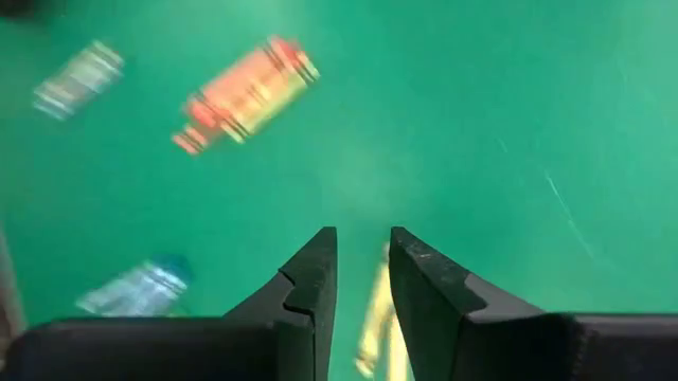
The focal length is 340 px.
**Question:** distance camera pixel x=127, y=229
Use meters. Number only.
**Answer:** 0.276

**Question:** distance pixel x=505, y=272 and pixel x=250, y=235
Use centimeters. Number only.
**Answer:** 16.6

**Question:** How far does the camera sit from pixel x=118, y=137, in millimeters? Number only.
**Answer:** 288

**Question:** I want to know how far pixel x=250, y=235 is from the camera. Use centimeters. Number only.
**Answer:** 24.5

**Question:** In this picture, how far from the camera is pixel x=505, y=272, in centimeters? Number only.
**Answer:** 19.6

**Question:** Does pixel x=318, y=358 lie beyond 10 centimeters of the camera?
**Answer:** nope

